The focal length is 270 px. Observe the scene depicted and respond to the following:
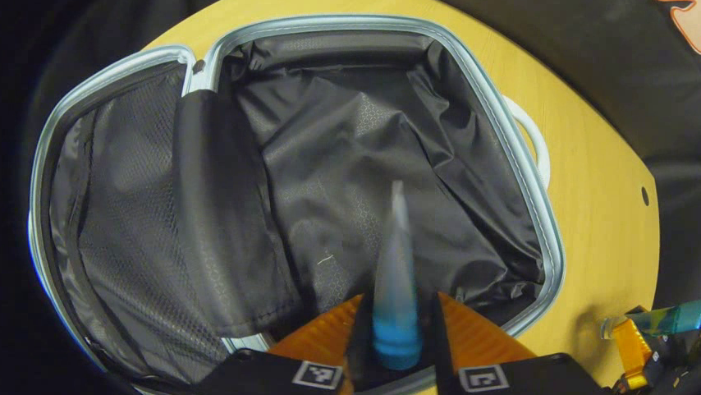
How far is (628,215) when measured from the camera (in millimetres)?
286

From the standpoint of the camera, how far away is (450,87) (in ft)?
0.74

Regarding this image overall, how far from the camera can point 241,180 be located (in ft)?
0.51

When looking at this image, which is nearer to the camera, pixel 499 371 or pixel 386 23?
pixel 499 371

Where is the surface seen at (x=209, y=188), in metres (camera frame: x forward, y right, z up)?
(0.128, -0.077, 0.005)

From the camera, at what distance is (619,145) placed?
35.4 centimetres

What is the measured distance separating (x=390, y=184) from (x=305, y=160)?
0.07m

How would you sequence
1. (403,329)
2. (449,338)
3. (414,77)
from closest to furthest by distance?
1. (449,338)
2. (403,329)
3. (414,77)

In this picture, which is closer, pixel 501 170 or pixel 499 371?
pixel 499 371

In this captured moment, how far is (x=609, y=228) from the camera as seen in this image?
0.26 meters

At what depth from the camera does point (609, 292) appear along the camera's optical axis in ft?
0.71

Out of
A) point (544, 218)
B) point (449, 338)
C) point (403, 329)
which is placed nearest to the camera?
point (449, 338)

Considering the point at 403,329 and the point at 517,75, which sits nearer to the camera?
the point at 403,329

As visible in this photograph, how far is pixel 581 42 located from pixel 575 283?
0.48 metres

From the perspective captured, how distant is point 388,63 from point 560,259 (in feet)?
0.88

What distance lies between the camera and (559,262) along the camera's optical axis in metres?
0.15

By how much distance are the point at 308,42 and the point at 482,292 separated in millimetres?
291

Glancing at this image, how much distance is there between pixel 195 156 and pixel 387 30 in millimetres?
210

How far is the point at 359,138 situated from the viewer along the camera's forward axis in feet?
0.72

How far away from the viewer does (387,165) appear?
0.714 ft

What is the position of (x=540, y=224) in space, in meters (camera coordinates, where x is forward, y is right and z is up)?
(0.168, 0.149, -0.026)

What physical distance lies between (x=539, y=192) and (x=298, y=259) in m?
0.20

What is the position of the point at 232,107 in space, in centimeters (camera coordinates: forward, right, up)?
(17.0, -9.0, 7.2)
